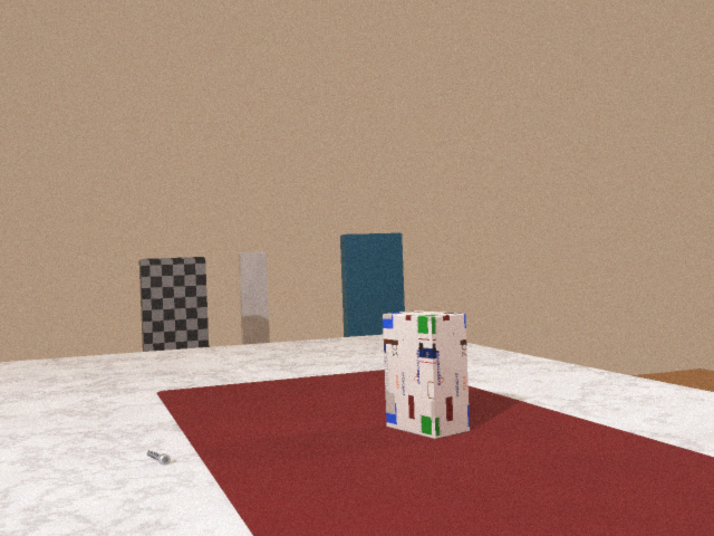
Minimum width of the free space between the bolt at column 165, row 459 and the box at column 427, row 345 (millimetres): 181
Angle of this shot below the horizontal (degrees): 1
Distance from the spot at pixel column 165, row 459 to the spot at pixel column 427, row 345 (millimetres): 211
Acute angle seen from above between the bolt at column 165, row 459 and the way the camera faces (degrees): 39
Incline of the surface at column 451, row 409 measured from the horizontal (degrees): 90
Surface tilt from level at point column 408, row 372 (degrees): 90
